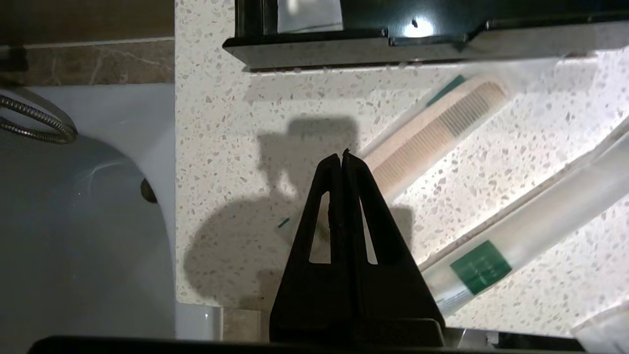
Input: How wide does the green label measure? No need to be exact.
Output: ~27 millimeters
Input: Estimate how far the green label lies from the wrapped comb in the physical scene. No need to be exact.
Output: ~85 millimeters
Input: Depth of the wrapped comb from the viewer? No need to be exact.
Output: ~199 millimeters
